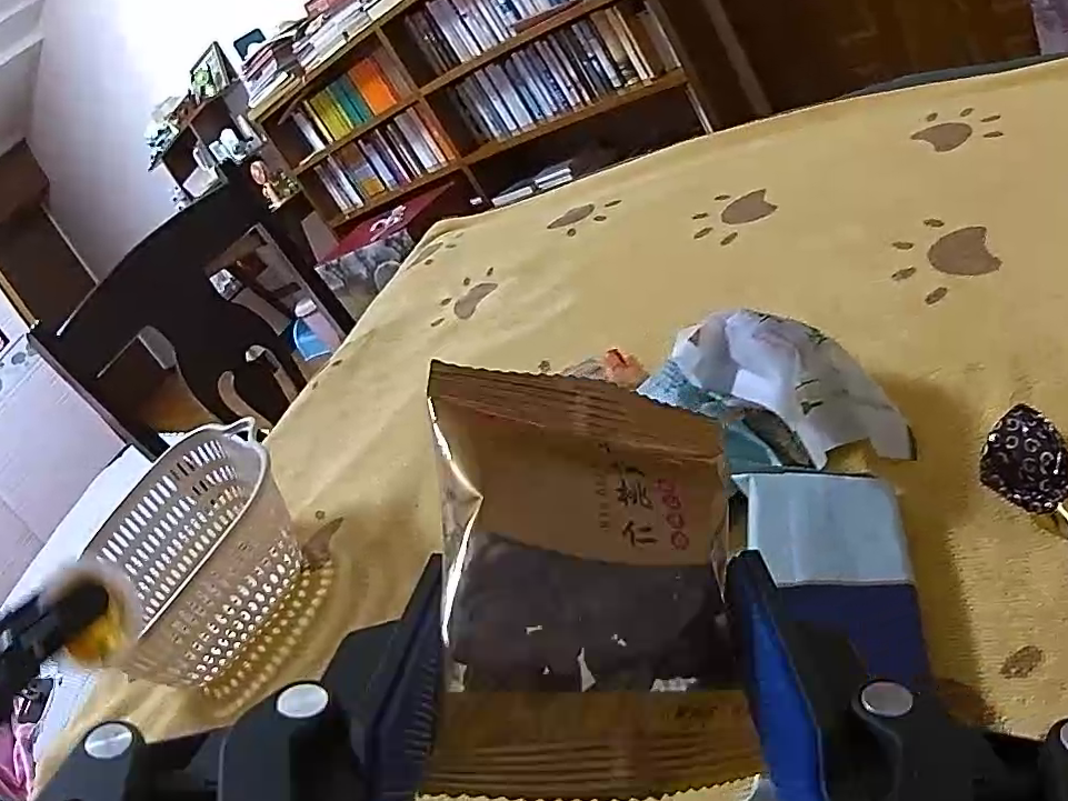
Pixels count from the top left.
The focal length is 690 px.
| the brown packet @ [590, 667] depth value | 99 mm |
| object width the brown packet @ [590, 667] | 44 mm |
| range the basket @ [232, 586] to the brown packet @ [590, 667] | 284 mm |
